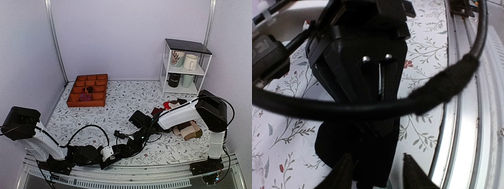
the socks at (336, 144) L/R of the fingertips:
left
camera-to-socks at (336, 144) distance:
125 millimetres
